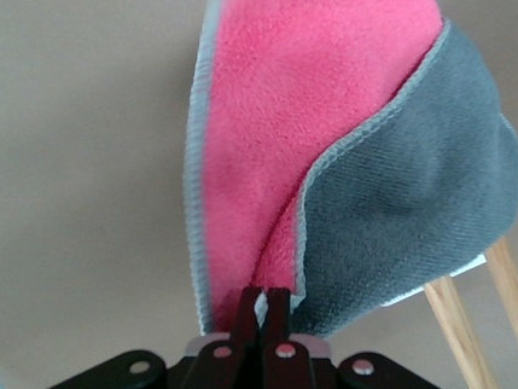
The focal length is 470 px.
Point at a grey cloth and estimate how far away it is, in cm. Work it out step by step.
Location: (409, 196)
Opposite edges: (337, 142), (465, 262)
Size in pixels = √((465 - 337)² + (262 - 142)²) = 175 px
Physical size ≈ 7.0 cm
Distance = focal length · physical size / size in pixels = 470 · 7.0 / 175 = 18.8 cm
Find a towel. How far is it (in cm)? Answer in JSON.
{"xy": [354, 163], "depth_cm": 18.3}
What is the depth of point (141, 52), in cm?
29.7
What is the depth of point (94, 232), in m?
0.330
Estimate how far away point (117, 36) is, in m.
0.293
